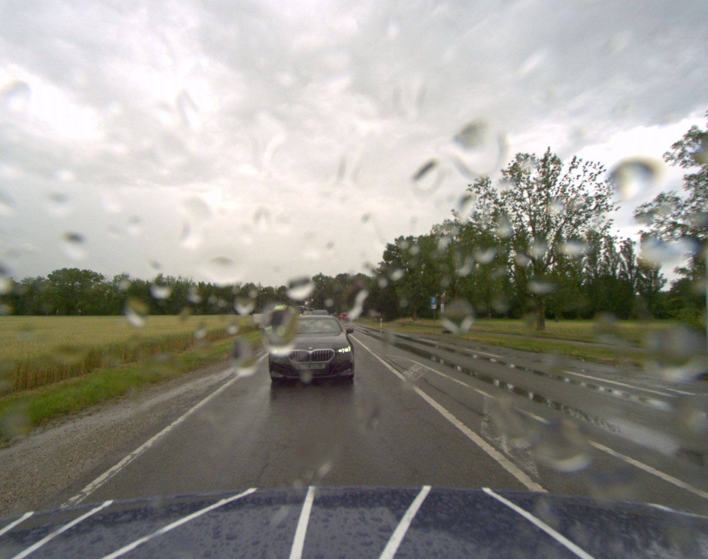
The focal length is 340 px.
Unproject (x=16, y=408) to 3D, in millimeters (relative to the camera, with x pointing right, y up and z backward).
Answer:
(-6739, -2539, -5752)

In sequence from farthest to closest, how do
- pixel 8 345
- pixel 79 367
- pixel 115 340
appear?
pixel 115 340 → pixel 8 345 → pixel 79 367

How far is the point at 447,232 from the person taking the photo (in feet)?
146

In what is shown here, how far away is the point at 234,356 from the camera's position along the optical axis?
12.1 metres

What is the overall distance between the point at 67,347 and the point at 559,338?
2682 cm

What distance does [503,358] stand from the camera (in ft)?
43.5

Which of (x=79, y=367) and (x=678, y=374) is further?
(x=678, y=374)

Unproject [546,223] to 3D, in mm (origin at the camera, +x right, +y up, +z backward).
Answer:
(14156, 4022, -28232)

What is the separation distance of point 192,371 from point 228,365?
1.67 m

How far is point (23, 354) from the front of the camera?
26.8ft

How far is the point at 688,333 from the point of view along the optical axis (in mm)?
17871

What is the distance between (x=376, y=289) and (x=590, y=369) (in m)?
57.1

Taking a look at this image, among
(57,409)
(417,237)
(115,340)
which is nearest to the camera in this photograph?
(57,409)

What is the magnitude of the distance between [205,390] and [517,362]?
397 inches

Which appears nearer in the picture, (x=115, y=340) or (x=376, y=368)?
(x=376, y=368)

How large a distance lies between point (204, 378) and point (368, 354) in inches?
256

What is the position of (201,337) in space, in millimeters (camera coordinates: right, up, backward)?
(-9478, -3567, -19622)

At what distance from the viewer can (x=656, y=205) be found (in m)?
16.1

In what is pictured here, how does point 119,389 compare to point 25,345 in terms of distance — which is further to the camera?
point 25,345

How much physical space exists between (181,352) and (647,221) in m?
22.2

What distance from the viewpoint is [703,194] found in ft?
57.6

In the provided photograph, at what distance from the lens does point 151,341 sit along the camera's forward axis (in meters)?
13.6

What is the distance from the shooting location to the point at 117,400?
5990 millimetres
